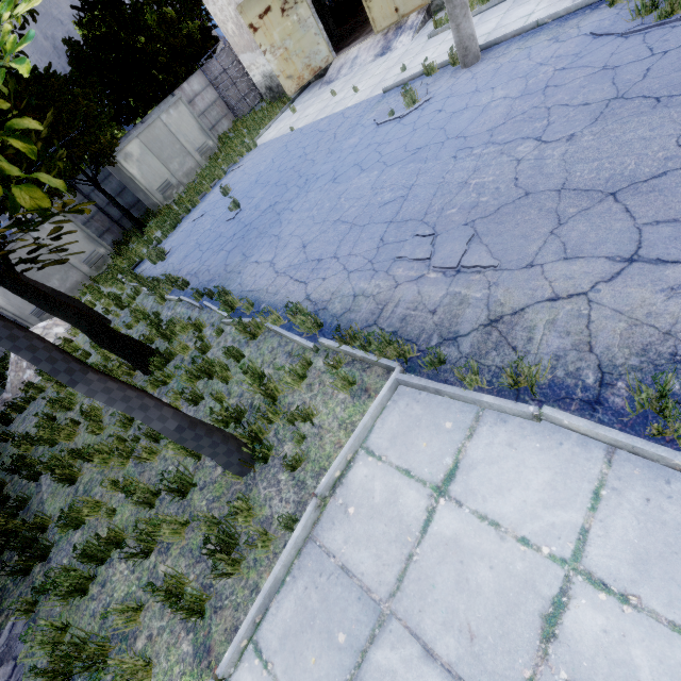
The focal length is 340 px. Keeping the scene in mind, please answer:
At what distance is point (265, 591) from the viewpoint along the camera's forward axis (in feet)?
10.5

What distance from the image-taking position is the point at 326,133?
1161 cm

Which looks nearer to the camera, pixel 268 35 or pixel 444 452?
pixel 444 452

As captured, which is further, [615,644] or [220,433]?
[220,433]

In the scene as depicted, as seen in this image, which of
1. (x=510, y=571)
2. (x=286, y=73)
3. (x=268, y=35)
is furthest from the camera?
(x=286, y=73)

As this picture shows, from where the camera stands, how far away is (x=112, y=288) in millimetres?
14961

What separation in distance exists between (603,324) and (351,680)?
3654 millimetres

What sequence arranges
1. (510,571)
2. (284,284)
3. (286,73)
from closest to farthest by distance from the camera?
(510,571) < (284,284) < (286,73)

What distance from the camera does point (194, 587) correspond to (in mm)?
3805

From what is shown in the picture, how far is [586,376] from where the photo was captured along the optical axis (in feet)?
9.74

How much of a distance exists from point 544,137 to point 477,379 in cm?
437

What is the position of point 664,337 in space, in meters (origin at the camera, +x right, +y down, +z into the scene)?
(2.69, -0.02, 2.83)

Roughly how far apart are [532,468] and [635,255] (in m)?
2.40

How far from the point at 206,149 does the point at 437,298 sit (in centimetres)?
2160

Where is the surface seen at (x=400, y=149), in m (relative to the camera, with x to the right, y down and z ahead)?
(1.36, -4.33, 7.71)

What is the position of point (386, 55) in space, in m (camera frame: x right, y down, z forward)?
(1.84, -11.32, 13.54)

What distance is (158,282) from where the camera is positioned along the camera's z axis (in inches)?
435

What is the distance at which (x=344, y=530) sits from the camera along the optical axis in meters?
3.29

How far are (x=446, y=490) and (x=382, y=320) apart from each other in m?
2.37

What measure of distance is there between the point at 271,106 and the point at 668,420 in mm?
23324

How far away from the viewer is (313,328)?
17.3ft

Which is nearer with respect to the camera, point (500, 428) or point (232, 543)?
point (500, 428)

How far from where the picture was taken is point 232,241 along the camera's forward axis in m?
10.2
